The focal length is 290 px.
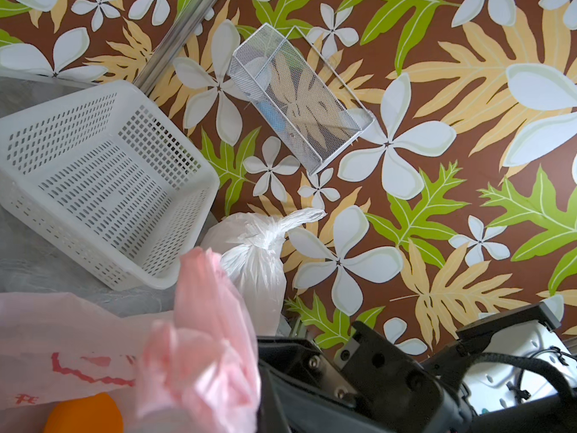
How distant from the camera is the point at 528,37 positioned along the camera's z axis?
55.4cm

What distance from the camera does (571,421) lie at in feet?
0.492

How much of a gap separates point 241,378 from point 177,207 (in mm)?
566

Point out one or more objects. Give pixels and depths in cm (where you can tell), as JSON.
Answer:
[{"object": "knot", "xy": [269, 236], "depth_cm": 55.1}, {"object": "pink handle strip", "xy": [206, 325]}]

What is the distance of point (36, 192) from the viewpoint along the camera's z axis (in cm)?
27.4

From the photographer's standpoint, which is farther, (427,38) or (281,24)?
(281,24)

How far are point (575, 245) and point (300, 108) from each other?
1.892ft

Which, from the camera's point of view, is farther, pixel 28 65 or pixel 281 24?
pixel 281 24

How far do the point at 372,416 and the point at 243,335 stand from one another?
0.079 meters

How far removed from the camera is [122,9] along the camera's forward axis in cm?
54.3

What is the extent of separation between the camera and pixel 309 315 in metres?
0.790

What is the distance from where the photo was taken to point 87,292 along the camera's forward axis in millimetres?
364

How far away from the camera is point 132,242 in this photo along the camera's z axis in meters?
0.462

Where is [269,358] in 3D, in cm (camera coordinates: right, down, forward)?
(-1.0, 6.4, 13.7)

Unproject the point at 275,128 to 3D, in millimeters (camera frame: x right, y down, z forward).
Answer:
(-31, -166, 586)

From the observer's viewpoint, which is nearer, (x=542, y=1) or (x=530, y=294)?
(x=542, y=1)

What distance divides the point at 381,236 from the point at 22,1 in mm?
770

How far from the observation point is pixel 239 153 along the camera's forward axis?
0.738 meters
